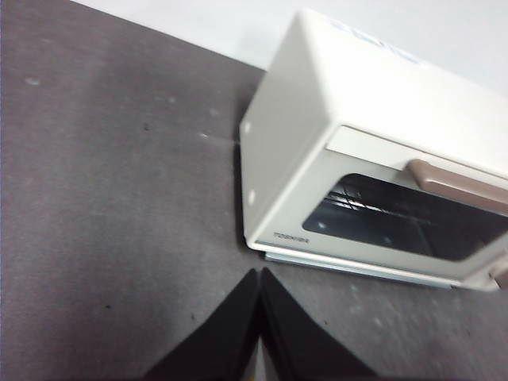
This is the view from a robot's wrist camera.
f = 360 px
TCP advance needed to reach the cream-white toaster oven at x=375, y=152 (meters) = 0.175
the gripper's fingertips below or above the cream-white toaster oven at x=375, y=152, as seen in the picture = below
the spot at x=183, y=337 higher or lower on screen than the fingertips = lower
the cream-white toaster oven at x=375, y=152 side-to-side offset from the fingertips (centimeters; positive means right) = 9.0
